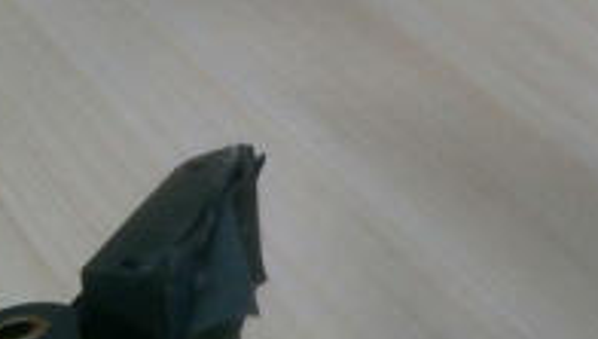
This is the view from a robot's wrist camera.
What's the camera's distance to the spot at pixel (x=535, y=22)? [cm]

20.2 cm

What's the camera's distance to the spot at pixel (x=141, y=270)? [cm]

7.0 cm

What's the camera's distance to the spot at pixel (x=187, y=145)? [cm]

18.6 cm

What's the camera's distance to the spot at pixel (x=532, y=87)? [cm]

18.8 cm

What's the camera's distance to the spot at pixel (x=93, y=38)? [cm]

21.2 cm

